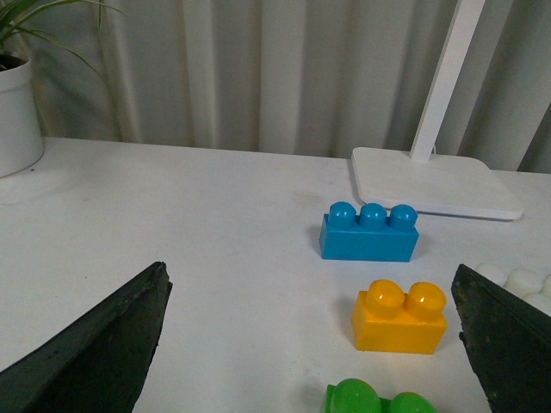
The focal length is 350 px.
[request] Does the TCP fall short of the block located at x=394, y=322 after 53 mm along its heading?
A) No
B) Yes
[reply] B
[request] Looking at the wrist feed, should the fingers be moved up or down to point at the block located at x=394, y=322?
A) down
B) up
[reply] A
[request] Which side would I find the block located at x=394, y=322 on relative to my fingers, left or right?
A) left
B) right
[reply] B
